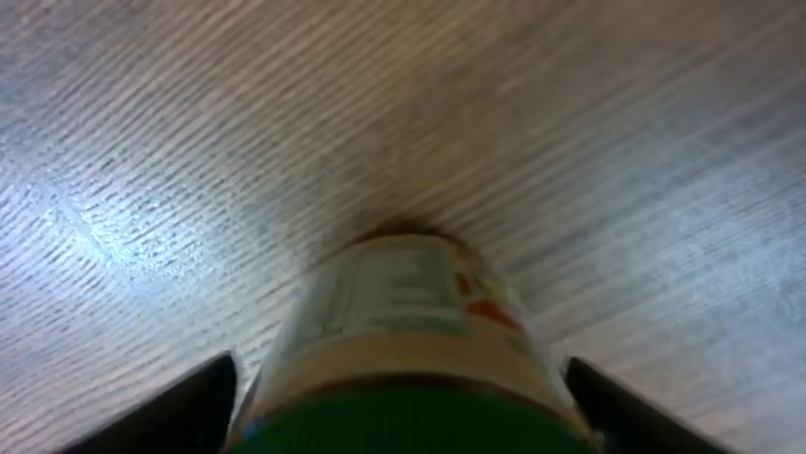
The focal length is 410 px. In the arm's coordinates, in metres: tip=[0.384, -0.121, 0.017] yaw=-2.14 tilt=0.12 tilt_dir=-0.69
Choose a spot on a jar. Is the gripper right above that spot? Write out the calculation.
Jar: at (403, 314)
Going straight down, the gripper lands at: (397, 317)
Offset right in the image ≈ 0.001 m
Offset up in the image ≈ 0.024 m
Image right, in the arm's axes = (cos(yaw), sin(yaw)) = (cos(-2.14), sin(-2.14)) = (-0.539, -0.842)
Image up, in the arm's axes = (-sin(yaw), cos(yaw)) = (0.842, -0.539)
Move = offset right * image right + offset up * image up = 0.001 * (-0.539, -0.842) + 0.024 * (0.842, -0.539) = (0.020, -0.014) m
Target = tip + move = (0.384, -0.121) + (0.020, -0.014) = (0.404, -0.135) m
Length of the move = sqrt(0.020^2 + (-0.014)^2) = 0.024 m
Lined up (within 0.02 m)? 0.024 >= 0.02, so no
